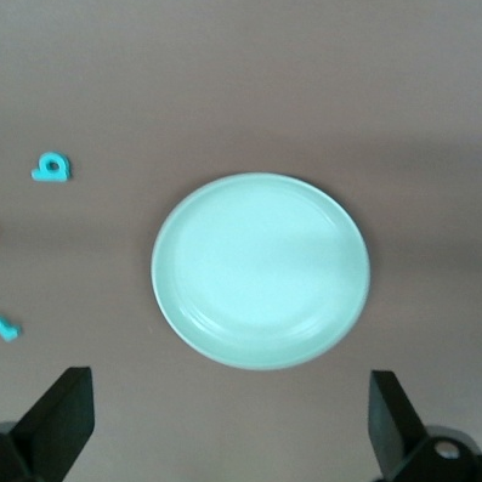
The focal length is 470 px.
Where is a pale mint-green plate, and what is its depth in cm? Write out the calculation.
Pixel: (261, 273)
Edges: (152, 271), (369, 271)
Span in pixels = 369 - 152 = 217 px
Physical span: about 19.9 cm
Depth = focal length * physical span / span in pixels = 470 * 19.9 / 217 = 43.1 cm
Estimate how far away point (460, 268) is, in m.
0.454
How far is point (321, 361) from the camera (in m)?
0.491
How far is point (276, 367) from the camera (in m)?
0.465
